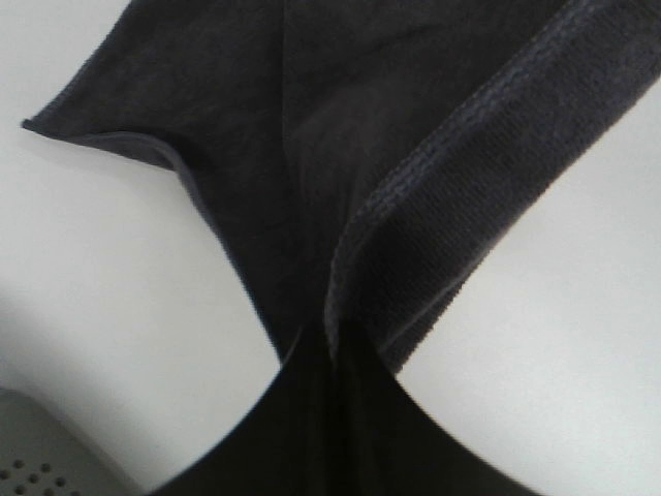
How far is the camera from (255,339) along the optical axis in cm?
28.6

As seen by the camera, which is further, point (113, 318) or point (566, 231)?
point (113, 318)

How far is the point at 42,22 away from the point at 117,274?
147mm

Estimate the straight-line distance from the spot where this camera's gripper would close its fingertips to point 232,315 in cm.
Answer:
17.5

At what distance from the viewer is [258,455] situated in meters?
0.068

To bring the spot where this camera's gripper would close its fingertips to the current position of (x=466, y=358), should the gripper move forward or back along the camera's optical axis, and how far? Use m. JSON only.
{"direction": "forward", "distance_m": 0.156}

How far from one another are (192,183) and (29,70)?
119mm

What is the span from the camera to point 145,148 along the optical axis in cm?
27.3

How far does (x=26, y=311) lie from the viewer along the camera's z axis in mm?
295

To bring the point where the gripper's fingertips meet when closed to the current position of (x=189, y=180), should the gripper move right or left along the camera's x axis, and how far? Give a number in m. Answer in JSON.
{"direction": "left", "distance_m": 0.072}

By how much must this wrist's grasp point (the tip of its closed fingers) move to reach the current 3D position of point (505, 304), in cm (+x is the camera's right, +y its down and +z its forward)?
(9.5, 1.0, 15.3)

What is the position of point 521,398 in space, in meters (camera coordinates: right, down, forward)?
(0.104, 0.093, 0.276)

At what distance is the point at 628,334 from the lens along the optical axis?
0.886ft

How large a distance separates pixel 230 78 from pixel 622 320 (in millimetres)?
240

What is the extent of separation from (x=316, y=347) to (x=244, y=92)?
0.625ft

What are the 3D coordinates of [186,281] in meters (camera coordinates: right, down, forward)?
(-0.080, 0.031, 0.287)

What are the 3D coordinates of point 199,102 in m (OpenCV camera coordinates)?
(-0.067, -0.064, 0.265)

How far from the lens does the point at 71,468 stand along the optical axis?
278 millimetres

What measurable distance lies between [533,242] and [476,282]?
36mm

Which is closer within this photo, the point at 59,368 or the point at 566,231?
the point at 566,231

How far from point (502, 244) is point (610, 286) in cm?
6.0

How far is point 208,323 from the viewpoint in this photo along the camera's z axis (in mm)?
287

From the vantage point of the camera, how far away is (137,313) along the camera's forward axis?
0.290 metres

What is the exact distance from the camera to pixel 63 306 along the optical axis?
0.963 feet
